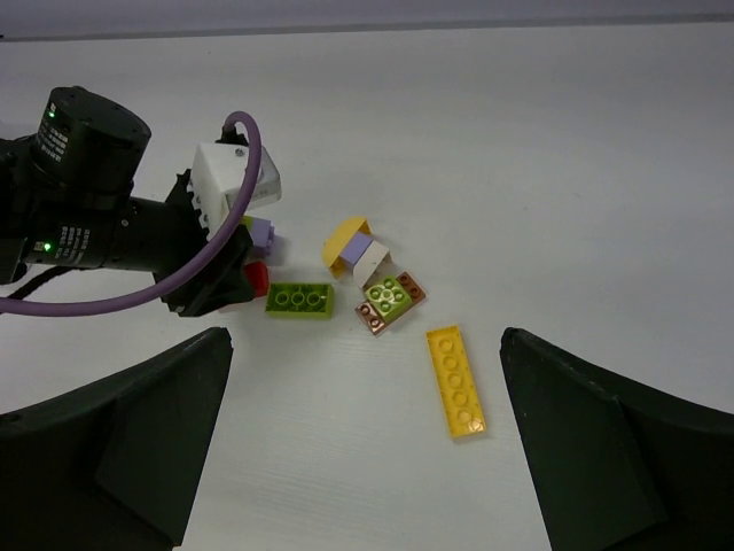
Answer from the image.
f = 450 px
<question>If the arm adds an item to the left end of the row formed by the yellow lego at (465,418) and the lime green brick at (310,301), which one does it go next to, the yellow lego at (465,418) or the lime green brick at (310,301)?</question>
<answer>the lime green brick</answer>
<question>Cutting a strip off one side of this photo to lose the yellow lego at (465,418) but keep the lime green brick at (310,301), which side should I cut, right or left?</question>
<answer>right</answer>
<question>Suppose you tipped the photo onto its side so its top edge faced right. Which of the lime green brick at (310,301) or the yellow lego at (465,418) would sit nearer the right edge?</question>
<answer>the lime green brick</answer>
